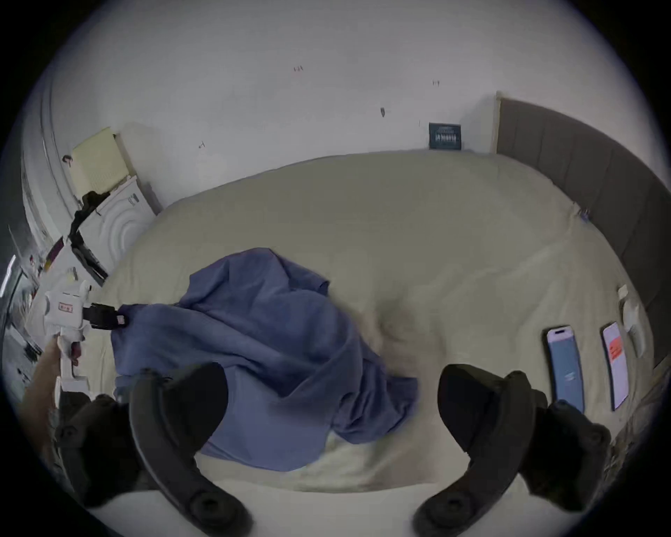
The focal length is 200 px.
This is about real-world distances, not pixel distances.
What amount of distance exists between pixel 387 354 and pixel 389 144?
37.64 inches

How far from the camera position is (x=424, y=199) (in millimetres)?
424

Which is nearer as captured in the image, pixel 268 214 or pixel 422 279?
pixel 422 279

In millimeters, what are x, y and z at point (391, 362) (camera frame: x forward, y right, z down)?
(209, 64, 108)

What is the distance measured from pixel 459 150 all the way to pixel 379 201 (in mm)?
732

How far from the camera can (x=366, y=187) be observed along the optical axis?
0.52 metres

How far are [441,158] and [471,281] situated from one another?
25.64 inches

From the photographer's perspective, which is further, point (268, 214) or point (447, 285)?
point (268, 214)

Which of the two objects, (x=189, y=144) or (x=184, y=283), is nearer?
(x=184, y=283)

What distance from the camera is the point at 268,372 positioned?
0.652ft

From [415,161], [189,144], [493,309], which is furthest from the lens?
[189,144]

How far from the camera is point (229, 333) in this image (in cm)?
22.9

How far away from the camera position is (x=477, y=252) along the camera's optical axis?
285 millimetres

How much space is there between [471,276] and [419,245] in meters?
0.10

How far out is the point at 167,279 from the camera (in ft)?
1.33

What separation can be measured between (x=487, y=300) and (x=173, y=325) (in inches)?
19.03

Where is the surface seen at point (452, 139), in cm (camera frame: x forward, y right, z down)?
(75.0, 58.7, -65.4)

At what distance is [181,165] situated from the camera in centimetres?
89.4

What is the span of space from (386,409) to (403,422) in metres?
0.03

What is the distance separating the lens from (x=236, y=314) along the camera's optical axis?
0.28m

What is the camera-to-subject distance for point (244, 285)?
0.31 metres

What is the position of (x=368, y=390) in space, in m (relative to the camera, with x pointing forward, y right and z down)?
(0.173, 0.032, 0.121)

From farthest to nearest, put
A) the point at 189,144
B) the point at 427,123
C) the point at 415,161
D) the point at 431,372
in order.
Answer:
the point at 189,144, the point at 427,123, the point at 415,161, the point at 431,372
